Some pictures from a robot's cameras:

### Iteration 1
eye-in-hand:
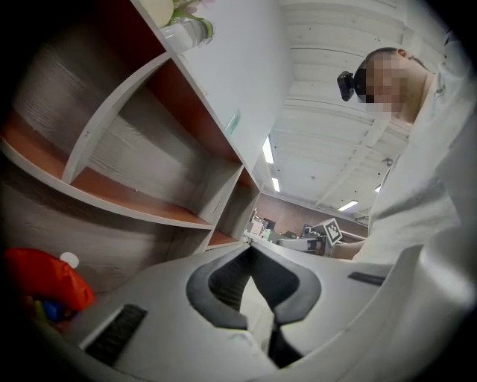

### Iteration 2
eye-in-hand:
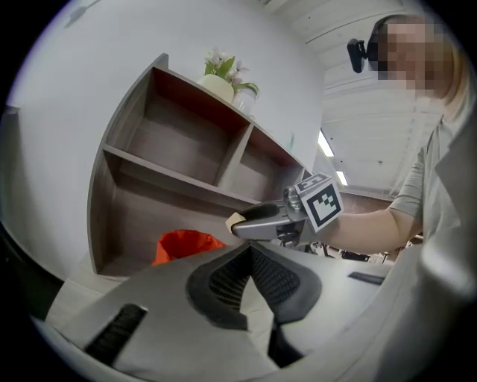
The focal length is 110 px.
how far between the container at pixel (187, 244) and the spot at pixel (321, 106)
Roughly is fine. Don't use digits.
One hundred thirty-four centimetres
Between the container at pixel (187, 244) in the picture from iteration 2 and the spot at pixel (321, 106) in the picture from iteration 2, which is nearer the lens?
The container at pixel (187, 244) in the picture from iteration 2
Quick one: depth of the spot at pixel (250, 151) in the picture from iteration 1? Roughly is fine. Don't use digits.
Sixty-three centimetres
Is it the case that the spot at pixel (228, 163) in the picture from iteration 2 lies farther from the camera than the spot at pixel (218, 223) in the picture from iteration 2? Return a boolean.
False
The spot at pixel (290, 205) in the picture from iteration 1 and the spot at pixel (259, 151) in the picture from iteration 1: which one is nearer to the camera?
The spot at pixel (259, 151) in the picture from iteration 1
